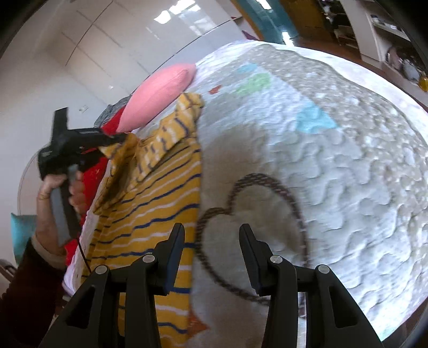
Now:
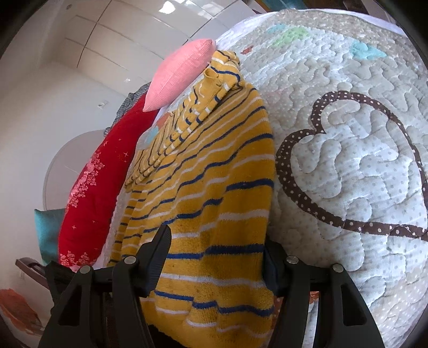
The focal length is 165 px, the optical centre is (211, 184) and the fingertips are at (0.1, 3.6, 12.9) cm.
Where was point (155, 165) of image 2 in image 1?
[119, 197]
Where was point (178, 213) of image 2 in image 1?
[131, 250]
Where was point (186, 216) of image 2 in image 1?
[135, 254]
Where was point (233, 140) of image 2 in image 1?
[174, 200]
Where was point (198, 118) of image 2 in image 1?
[150, 164]
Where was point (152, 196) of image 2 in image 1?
[115, 226]
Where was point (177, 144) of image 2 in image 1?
[135, 184]
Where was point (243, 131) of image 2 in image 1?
[182, 195]
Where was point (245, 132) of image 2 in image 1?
[183, 197]
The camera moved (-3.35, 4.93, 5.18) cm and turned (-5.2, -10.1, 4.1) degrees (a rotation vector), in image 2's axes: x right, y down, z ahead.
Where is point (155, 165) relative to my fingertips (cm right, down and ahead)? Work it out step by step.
Same point in image 1: (119, 197)
Lens distortion: too large to triangulate
Estimated depth: about 30.7 cm
Right of the camera: about -10.8 cm
Down from the camera: about -3.7 cm
Offset = (right, down, depth) - fingertips = (-10.8, -3.7, 30.7) - (0.1, 3.6, 12.9) = (-10.9, -7.3, 17.8) cm
Is that point where the fingertips would close? no
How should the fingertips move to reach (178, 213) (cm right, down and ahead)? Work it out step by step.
Same point in image 1: (131, 250)
Lens distortion: too large to triangulate
Estimated depth: about 17.2 cm
Right of the camera: about -3.6 cm
Down from the camera: about 3.1 cm
Offset = (right, down, depth) - fingertips = (-3.6, 3.1, 17.2) - (0.1, 3.6, 12.9) = (-3.7, -0.5, 4.3) cm
Is that point where the fingertips would close? no
